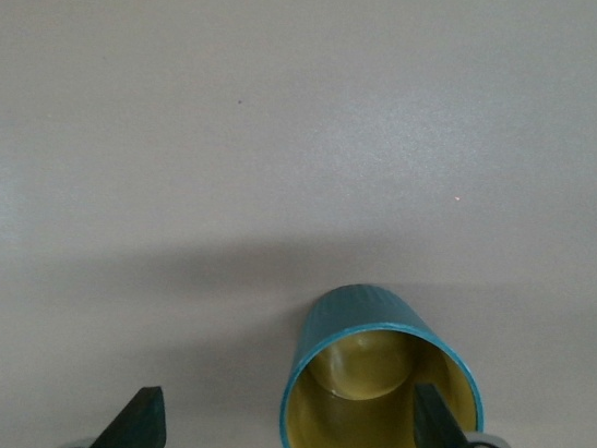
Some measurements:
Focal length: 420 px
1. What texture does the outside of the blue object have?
Fine ridges
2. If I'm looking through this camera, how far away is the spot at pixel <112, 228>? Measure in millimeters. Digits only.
266
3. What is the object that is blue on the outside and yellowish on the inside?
A cup
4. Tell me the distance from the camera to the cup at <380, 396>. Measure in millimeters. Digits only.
256
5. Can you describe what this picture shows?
A blue cup with a yellowish inside lies on its side on a plain grey surface, with dark gripper fingers at the bottom edge.
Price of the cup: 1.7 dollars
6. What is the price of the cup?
1.7 dollars
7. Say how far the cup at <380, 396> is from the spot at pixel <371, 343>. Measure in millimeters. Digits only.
34
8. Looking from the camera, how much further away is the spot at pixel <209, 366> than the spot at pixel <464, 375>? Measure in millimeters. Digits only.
89
